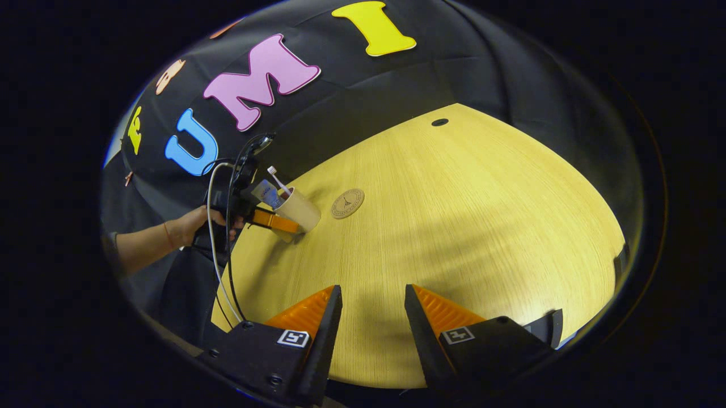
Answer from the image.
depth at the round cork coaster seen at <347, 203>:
15.6 in
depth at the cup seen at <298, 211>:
14.8 in
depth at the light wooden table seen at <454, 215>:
9.3 in
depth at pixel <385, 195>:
13.9 in
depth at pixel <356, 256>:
11.1 in
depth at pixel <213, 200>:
9.6 in
